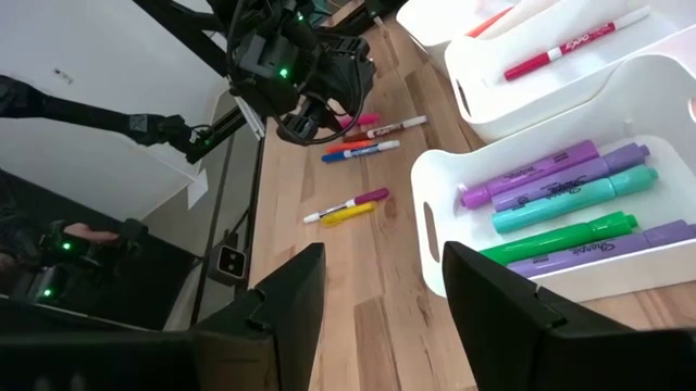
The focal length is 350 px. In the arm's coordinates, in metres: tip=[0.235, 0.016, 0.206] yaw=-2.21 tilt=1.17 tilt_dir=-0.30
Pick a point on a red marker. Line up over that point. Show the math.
Red marker: at (533, 64)
Going straight down, the gripper lands at: (564, 383)
Gap right in the image ≈ 0.079 m, ignoring height (the point only appears left of the landing spot because of the viewpoint)
Gap up in the image ≈ 0.297 m
Image right, in the arm's axes = (cos(yaw), sin(yaw)) = (cos(-2.21), sin(-2.21)) = (-0.597, -0.803)
Image up, in the arm's axes = (-sin(yaw), cos(yaw)) = (0.803, -0.597)
Move = gap right · image right + gap up · image up = 0.079 · (-0.597, -0.803) + 0.297 · (0.803, -0.597) = (0.191, -0.241) m
New position = tip + move = (0.235, 0.016) + (0.191, -0.241) = (0.426, -0.225) m
Length of the move = √(0.191² + (-0.241)²) = 0.308 m
Lined up before moving (within 0.02 m)? 0.308 ≥ 0.02, so no
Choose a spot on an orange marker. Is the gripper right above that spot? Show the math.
Orange marker: at (359, 144)
Going straight down, the gripper lands at: (564, 383)
Gap right in the image ≈ -0.157 m
Gap up in the image ≈ 0.328 m
Image right, in the arm's axes = (cos(yaw), sin(yaw)) = (cos(-2.21), sin(-2.21)) = (-0.597, -0.803)
Image up, in the arm's axes = (-sin(yaw), cos(yaw)) = (0.803, -0.597)
Move = gap right · image right + gap up · image up = -0.157 · (-0.597, -0.803) + 0.328 · (0.803, -0.597) = (0.357, -0.070) m
New position = tip + move = (0.235, 0.016) + (0.357, -0.070) = (0.592, -0.054) m
Length of the move = √(0.357² + (-0.070)²) = 0.364 m
Lined up (within 0.02 m)? 0.364 ≥ 0.02, so no
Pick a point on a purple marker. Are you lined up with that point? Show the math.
Purple marker: at (605, 166)
Going straight down, the gripper lands at: (564, 383)
Gap right in the image ≈ 0.086 m
Gap up in the image ≈ 0.140 m
Image right, in the arm's axes = (cos(yaw), sin(yaw)) = (cos(-2.21), sin(-2.21)) = (-0.597, -0.803)
Image up, in the arm's axes = (-sin(yaw), cos(yaw)) = (0.803, -0.597)
Move = gap right · image right + gap up · image up = 0.086 · (-0.597, -0.803) + 0.140 · (0.803, -0.597) = (0.061, -0.153) m
New position = tip + move = (0.235, 0.016) + (0.061, -0.153) = (0.296, -0.137) m
Length of the move = √(0.061² + (-0.153)²) = 0.165 m
Lined up (within 0.02 m)? 0.165 ≥ 0.02, so no
